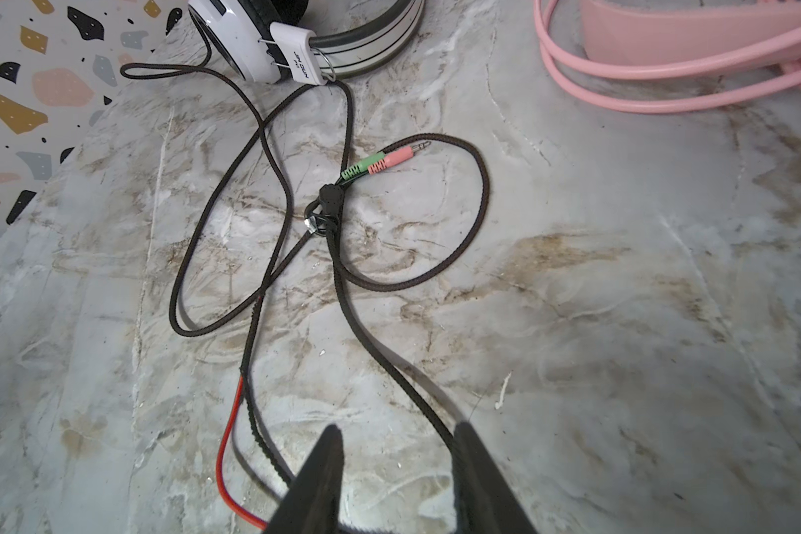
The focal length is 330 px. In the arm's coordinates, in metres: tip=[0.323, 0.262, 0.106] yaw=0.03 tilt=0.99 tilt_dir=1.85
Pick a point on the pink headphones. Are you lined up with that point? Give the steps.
Pink headphones: at (724, 34)
Going straight down, the gripper lands at: (457, 438)
Error right in the picture ≈ 0.149 m
Error up in the picture ≈ 0.156 m
Picture right, in the arm's axes = (cos(yaw), sin(yaw)) = (cos(0.03), sin(0.03)) = (1.000, 0.030)
Picture up, in the arm's axes = (-sin(yaw), cos(yaw)) = (-0.030, 1.000)
Move = error right * picture right + error up * picture up = 0.149 * (1.000, 0.030) + 0.156 * (-0.030, 1.000) = (0.144, 0.160) m
New position = tip + move = (0.323, 0.262) + (0.144, 0.160) = (0.467, 0.422) m
Length of the move = sqrt(0.144^2 + 0.160^2) = 0.215 m
Lined up (within 0.02 m)? 0.215 >= 0.02, so no
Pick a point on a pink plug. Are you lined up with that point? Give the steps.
Pink plug: at (403, 154)
Going straight down, the gripper lands at: (457, 438)
Error right in the picture ≈ -0.021 m
Error up in the picture ≈ 0.171 m
Picture right, in the arm's axes = (cos(yaw), sin(yaw)) = (cos(0.03), sin(0.03)) = (1.000, 0.030)
Picture up, in the arm's axes = (-sin(yaw), cos(yaw)) = (-0.030, 1.000)
Move = error right * picture right + error up * picture up = -0.021 * (1.000, 0.030) + 0.171 * (-0.030, 1.000) = (-0.026, 0.170) m
New position = tip + move = (0.323, 0.262) + (-0.026, 0.170) = (0.297, 0.432) m
Length of the move = sqrt((-0.026)^2 + 0.170^2) = 0.172 m
Lined up (within 0.02 m)? 0.172 >= 0.02, so no
